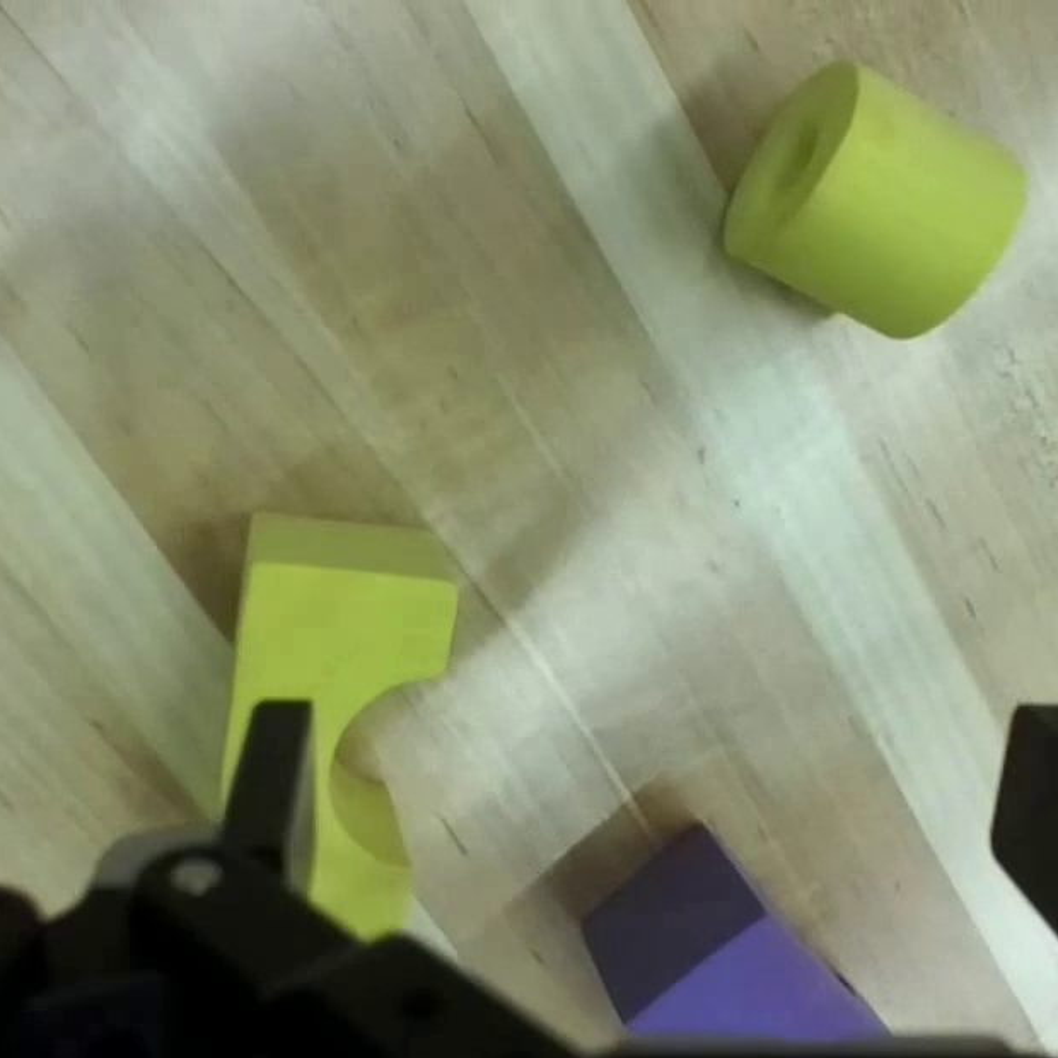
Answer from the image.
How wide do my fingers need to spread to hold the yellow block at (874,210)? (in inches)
1.9
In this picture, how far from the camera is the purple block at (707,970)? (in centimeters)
24.6
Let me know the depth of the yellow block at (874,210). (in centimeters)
20.9
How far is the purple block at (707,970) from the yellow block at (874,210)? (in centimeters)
14.3
